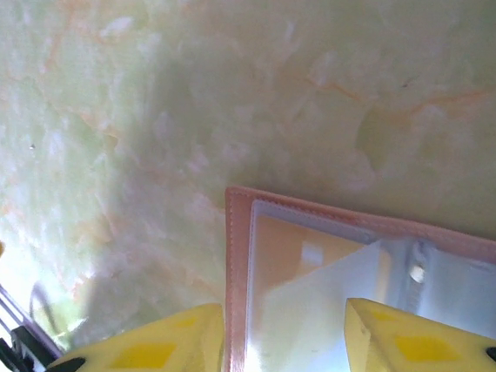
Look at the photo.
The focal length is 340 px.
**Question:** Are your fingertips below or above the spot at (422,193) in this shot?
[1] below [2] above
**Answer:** 1

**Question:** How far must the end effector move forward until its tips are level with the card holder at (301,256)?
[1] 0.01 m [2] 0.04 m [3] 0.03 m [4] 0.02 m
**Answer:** 2

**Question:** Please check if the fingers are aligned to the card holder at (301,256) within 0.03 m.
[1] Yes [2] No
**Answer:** 1

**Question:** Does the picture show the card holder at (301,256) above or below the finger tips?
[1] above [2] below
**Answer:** 1

